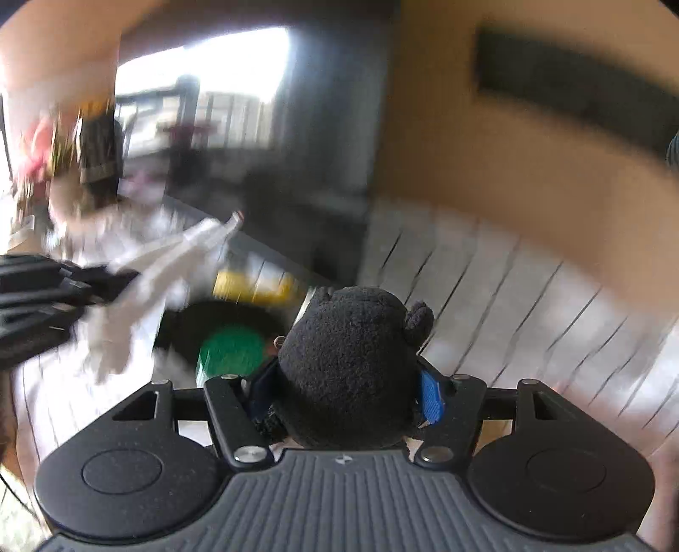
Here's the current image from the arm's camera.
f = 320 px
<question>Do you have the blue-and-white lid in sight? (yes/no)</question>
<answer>no</answer>
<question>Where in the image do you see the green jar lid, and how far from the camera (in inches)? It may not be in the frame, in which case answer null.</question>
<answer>(231, 350), 12.0 inches</answer>
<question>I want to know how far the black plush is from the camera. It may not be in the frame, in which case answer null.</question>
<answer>approx. 4.2 inches</answer>
